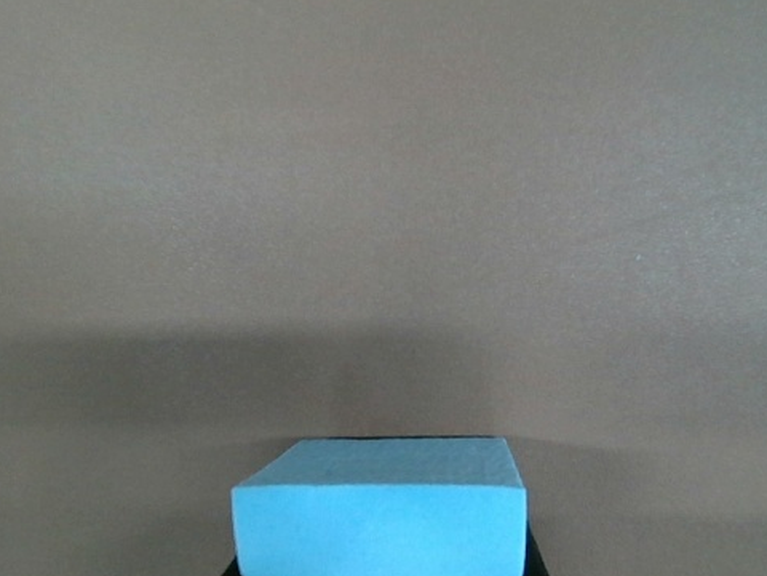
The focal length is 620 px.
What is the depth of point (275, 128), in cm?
18.9
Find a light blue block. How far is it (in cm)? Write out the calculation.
Location: (382, 549)
Endpoints: (242, 570), (521, 570)
Apparent span = 521 - 242 = 279 px
Physical span: about 5.7 cm
Depth = focal length * physical span / apparent span = 620 * 5.7 / 279 = 12.7 cm
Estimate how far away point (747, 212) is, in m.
0.176
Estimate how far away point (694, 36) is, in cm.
17.6
